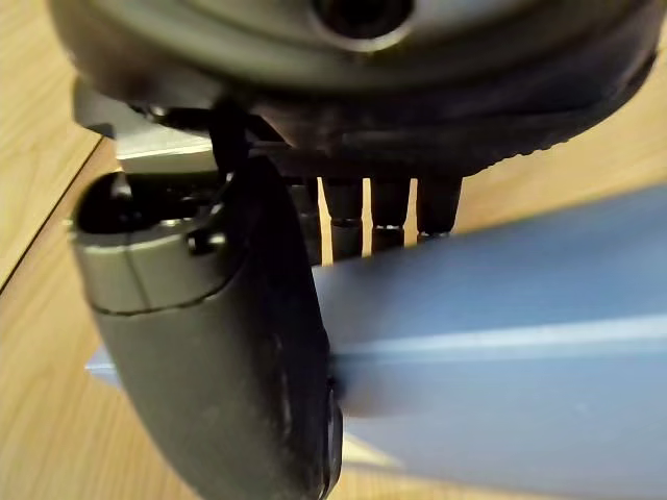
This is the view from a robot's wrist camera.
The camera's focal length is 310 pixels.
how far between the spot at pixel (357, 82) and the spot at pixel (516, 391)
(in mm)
about 66 mm
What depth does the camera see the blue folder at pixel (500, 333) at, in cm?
about 6.0 cm
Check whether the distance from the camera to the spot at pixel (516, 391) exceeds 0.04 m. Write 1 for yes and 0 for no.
1
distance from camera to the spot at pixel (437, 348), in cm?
about 6.4 cm
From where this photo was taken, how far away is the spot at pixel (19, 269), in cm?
about 22.1 cm
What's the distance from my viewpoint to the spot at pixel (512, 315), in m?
about 0.060 m
